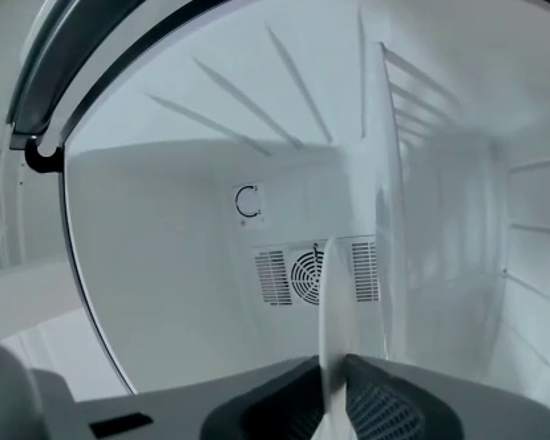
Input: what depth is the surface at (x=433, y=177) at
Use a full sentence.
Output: Relative to the camera, the surface at (x=433, y=177) sits at a depth of 19.8 cm.
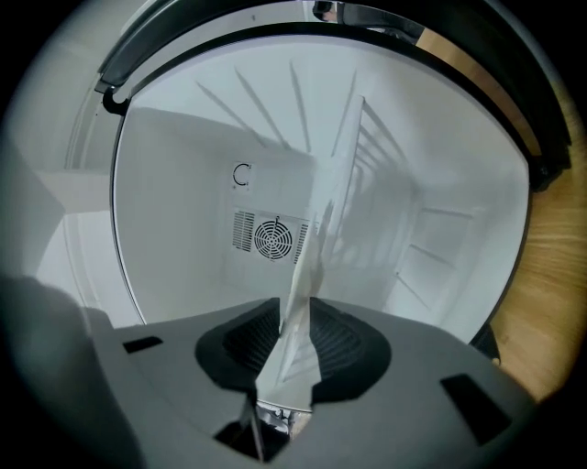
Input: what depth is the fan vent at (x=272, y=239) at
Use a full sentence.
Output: Relative to the camera, the fan vent at (x=272, y=239) sits at a depth of 27.6 cm.
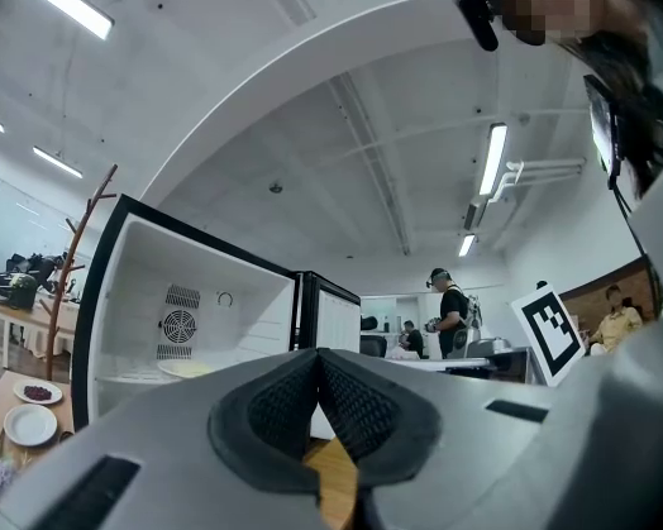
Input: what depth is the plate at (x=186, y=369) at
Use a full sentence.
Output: Relative to the camera, the plate at (x=186, y=369) sits at a depth of 28.0 cm.
